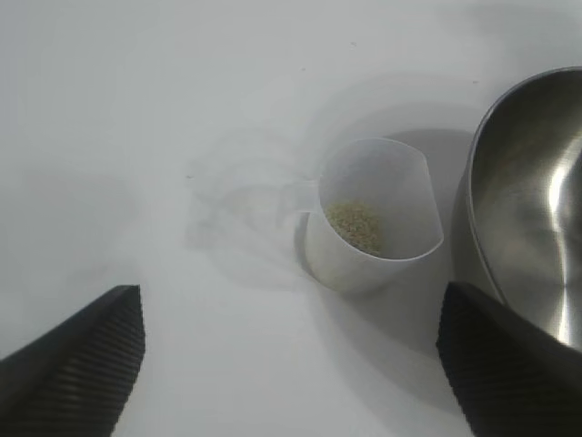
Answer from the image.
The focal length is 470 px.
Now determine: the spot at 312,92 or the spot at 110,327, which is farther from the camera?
spot at 312,92

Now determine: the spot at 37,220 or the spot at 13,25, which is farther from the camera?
spot at 13,25

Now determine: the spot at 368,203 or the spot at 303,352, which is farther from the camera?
spot at 368,203

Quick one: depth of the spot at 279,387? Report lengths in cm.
25.4

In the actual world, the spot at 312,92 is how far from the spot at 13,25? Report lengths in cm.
23.0

